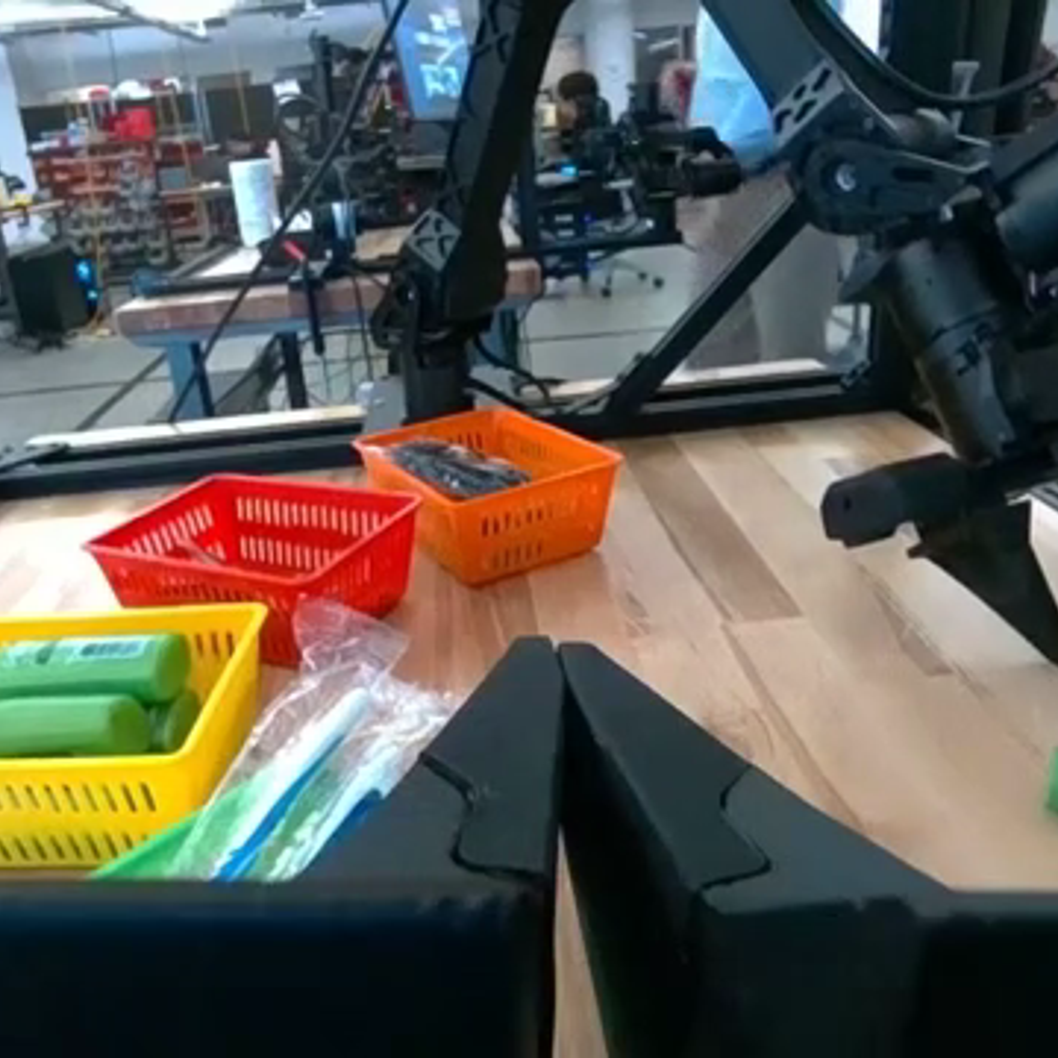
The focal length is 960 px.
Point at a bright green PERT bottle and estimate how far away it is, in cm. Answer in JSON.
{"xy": [98, 665], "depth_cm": 38.1}
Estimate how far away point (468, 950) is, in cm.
3.4
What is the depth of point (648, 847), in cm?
6.8
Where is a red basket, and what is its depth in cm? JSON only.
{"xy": [268, 524], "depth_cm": 57.0}
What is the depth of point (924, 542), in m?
0.423
